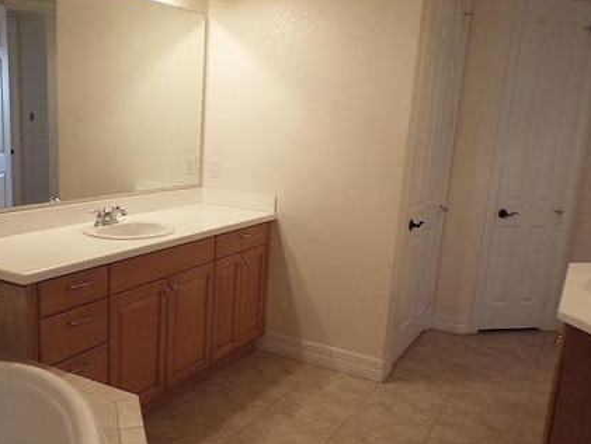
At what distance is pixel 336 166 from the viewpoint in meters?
2.87

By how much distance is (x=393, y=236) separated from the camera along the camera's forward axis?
2792mm

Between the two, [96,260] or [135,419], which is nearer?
[135,419]

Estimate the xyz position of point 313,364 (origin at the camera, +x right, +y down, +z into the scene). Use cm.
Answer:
(10, 81, 306)

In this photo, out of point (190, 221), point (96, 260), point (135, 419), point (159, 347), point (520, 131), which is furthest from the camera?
point (520, 131)

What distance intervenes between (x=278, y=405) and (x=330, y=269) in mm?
790

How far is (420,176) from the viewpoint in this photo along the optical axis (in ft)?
10.0

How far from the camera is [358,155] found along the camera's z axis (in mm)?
2813

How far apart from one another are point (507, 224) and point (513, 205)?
12 cm

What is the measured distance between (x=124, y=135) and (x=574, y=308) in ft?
6.91

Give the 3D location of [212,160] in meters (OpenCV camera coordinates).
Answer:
(-0.50, -0.36, 3.18)

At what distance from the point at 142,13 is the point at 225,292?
4.87ft

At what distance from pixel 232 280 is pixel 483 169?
186cm

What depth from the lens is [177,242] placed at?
2.26 metres

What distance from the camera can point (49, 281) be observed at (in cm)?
168

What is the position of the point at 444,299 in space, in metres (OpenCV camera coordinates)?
(1.00, 0.53, 3.77)

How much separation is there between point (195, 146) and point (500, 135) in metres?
1.94

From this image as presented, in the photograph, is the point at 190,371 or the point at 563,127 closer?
the point at 190,371

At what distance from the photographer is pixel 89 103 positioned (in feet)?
8.16

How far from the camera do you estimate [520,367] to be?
10.7 ft

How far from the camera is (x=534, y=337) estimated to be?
3.77 m

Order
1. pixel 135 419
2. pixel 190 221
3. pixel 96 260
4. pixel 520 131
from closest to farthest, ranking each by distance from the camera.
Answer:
1. pixel 135 419
2. pixel 96 260
3. pixel 190 221
4. pixel 520 131

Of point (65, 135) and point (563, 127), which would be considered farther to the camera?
point (563, 127)
